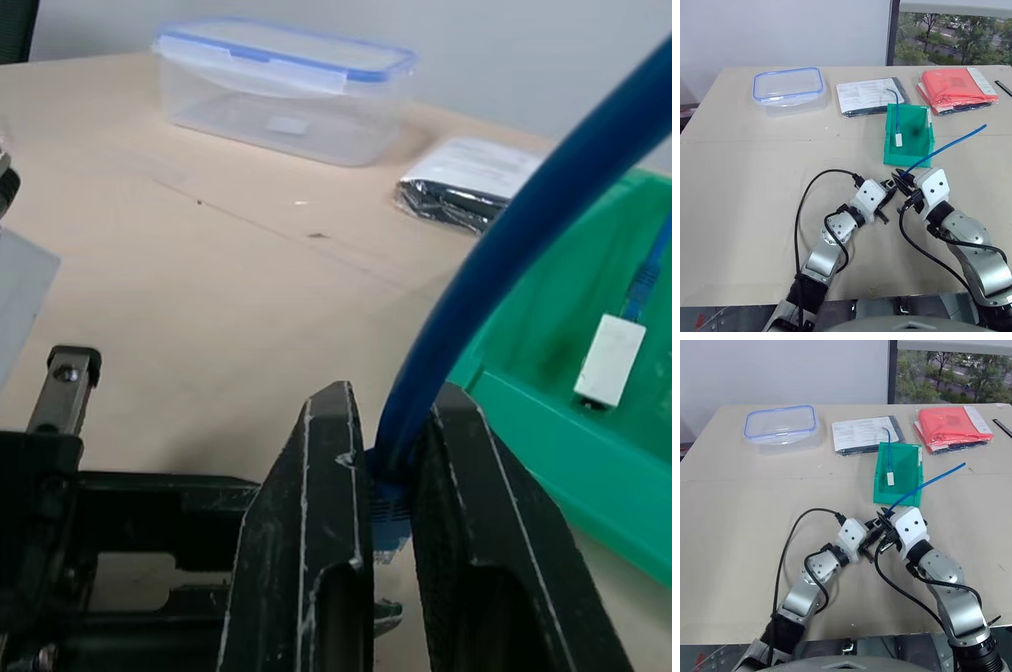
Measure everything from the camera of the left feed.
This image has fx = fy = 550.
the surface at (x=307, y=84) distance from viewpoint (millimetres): 408
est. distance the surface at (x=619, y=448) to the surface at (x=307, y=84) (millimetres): 351
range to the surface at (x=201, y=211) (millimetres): 336
